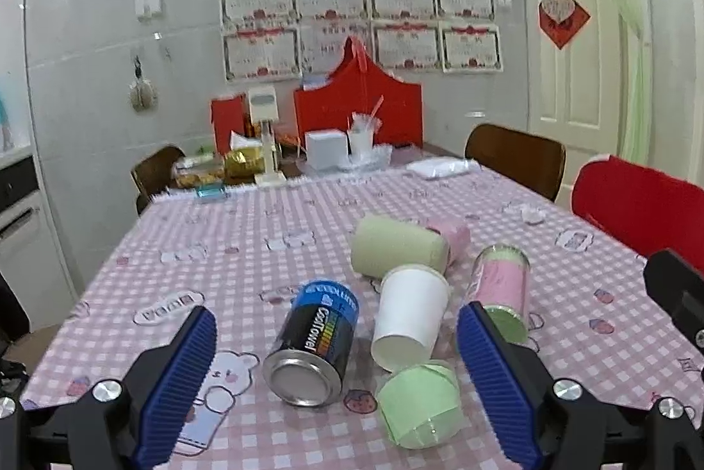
(1) Please work out how wide the blue-and-black can is. (Unit: mm) Say it as you would aloud.
Solution: sixty millimetres
(2) Identify the one closer to the camera: the white paper cup near (414, 292) or the small light green cup near (418, 401).
Solution: the small light green cup
(3) what is distance of the blue-and-black can to the camera
(Unit: mm) Say it as you would aloud.
Solution: two hundred eighty millimetres
